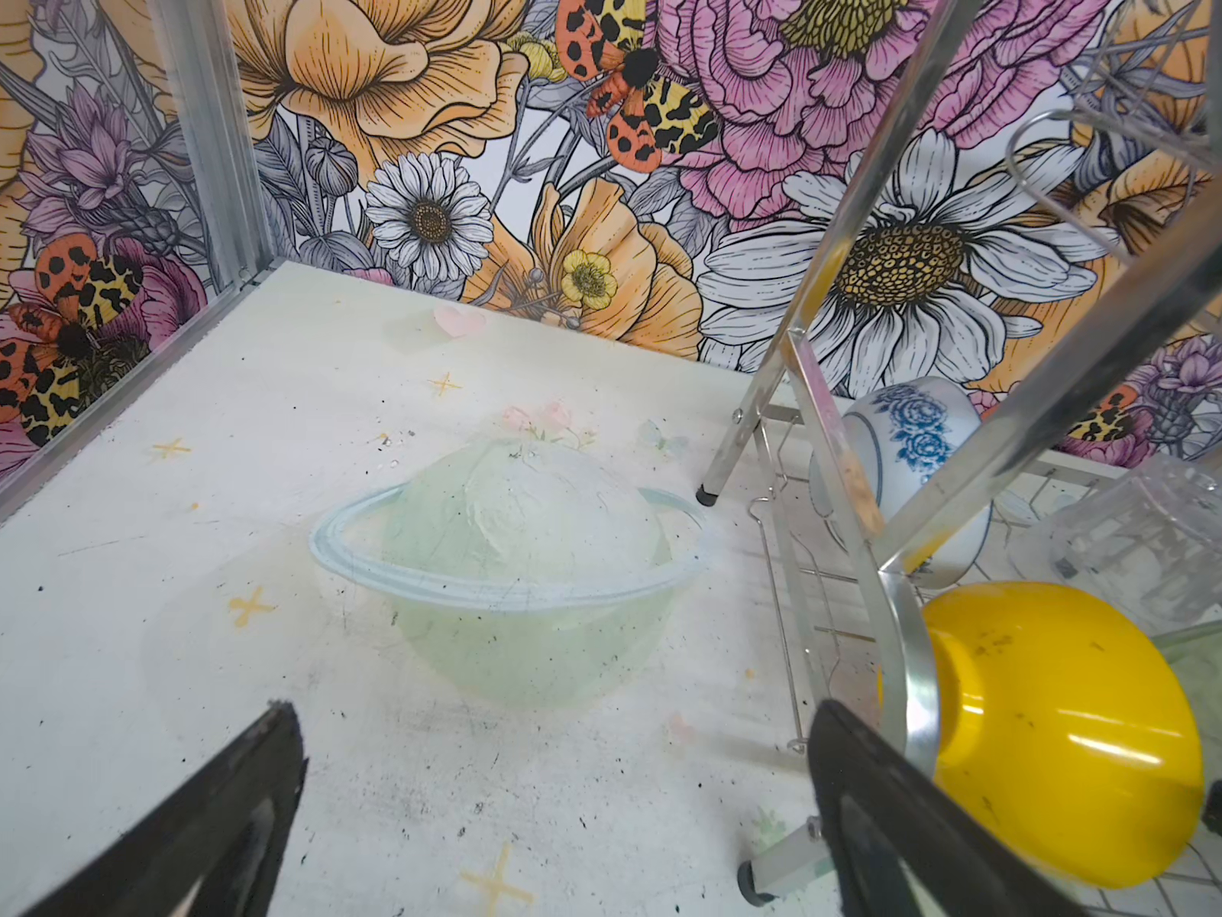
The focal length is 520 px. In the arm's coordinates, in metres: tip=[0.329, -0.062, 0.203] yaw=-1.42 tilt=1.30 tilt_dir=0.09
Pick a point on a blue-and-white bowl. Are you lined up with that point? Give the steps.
Blue-and-white bowl: at (910, 422)
Going straight down, the gripper lands at: (470, 914)
Offset right in the picture ≈ 0.205 m
Offset up in the picture ≈ 0.173 m
Picture right, in the arm's axes = (cos(yaw), sin(yaw)) = (cos(-1.42), sin(-1.42)) = (0.150, -0.989)
Picture up, in the arm's axes = (-sin(yaw), cos(yaw)) = (0.989, 0.150)
Move = offset right * picture right + offset up * picture up = 0.205 * (0.150, -0.989) + 0.173 * (0.989, 0.150) = (0.202, -0.177) m
Target = tip + move = (0.329, -0.062) + (0.202, -0.177) = (0.531, -0.239) m
Length of the move = sqrt(0.202^2 + (-0.177)^2) = 0.269 m
Lined up (within 0.02 m)? 0.269 >= 0.02, so no
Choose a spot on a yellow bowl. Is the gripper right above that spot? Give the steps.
Yellow bowl: at (1073, 753)
Going straight down, the gripper lands at: (470, 914)
Offset right in the picture ≈ 0.197 m
Offset up in the picture ≈ 0.026 m
Picture right, in the arm's axes = (cos(yaw), sin(yaw)) = (cos(-1.42), sin(-1.42)) = (0.150, -0.989)
Picture up, in the arm's axes = (-sin(yaw), cos(yaw)) = (0.989, 0.150)
Move = offset right * picture right + offset up * picture up = 0.197 * (0.150, -0.989) + 0.026 * (0.989, 0.150) = (0.055, -0.191) m
Target = tip + move = (0.329, -0.062) + (0.055, -0.191) = (0.384, -0.253) m
Length of the move = sqrt(0.055^2 + (-0.191)^2) = 0.199 m
Lined up (within 0.02 m)? 0.199 >= 0.02, so no
